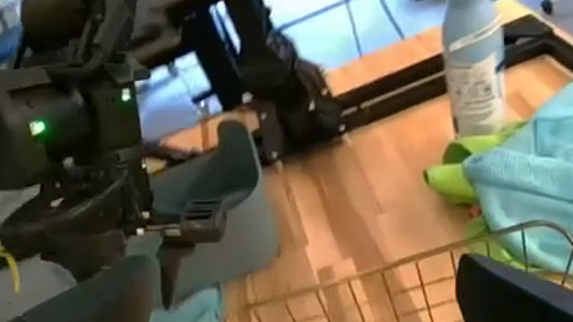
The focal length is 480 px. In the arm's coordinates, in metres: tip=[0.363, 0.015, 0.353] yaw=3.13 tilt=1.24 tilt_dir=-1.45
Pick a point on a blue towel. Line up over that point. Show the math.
Blue towel: pixel (569, 175)
Where the gripper would land: below the image
Offset right in the image ≈ 0.192 m
Offset up in the image ≈ 0.285 m
Image right, in the arm's axes = (cos(yaw), sin(yaw)) = (cos(3.13), sin(3.13)) = (-1.000, 0.012)
Image up, in the arm's axes = (-sin(yaw), cos(yaw)) = (-0.012, -1.000)
Move = offset right × image right + offset up × image up = 0.192 × (-1.000, 0.012) + 0.285 × (-0.012, -1.000) = (-0.195, -0.283) m
Goal = tip + move = (0.363, 0.015) + (-0.195, -0.283) = (0.168, -0.268) m
Distance to move = √((-0.195)² + (-0.283)²) = 0.344 m
Lined up before the move (within 0.02 m)? 0.344 ≥ 0.02, so no
